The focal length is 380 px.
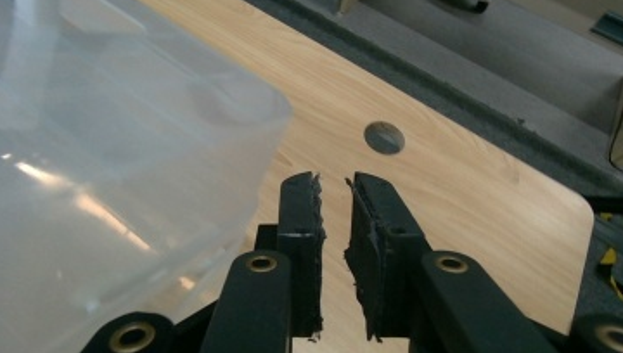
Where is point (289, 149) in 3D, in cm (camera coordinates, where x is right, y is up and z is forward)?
(-2.4, 2.9, 41.1)

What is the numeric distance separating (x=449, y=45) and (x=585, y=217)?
4.190 ft

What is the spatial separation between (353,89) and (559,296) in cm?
31.7

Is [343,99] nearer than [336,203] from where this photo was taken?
No

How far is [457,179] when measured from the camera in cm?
43.1

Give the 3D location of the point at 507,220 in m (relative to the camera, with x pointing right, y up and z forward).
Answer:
(0.213, -0.048, 0.413)

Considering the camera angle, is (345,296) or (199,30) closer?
(345,296)

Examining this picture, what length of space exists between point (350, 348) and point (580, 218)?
31.2cm

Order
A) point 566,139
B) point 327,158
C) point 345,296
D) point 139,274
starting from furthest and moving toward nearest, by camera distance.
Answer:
point 566,139 > point 327,158 > point 345,296 > point 139,274

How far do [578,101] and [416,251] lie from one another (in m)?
1.790

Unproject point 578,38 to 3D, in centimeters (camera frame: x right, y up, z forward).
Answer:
(121.9, 62.8, 174.6)

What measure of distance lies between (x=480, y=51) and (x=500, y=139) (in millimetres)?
452

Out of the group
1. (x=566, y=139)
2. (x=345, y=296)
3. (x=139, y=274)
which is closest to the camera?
(x=139, y=274)

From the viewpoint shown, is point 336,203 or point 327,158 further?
point 327,158

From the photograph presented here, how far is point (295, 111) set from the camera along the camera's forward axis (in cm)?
44.1

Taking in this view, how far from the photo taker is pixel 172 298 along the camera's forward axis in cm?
28.6

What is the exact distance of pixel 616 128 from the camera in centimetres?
144.6

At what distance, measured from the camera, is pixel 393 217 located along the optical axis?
85 millimetres

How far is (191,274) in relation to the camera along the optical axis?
300 mm

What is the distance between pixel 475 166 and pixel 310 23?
121.7 cm

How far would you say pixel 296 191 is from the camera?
0.100m

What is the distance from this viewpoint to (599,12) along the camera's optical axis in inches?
43.74

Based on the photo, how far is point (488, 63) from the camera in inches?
60.37
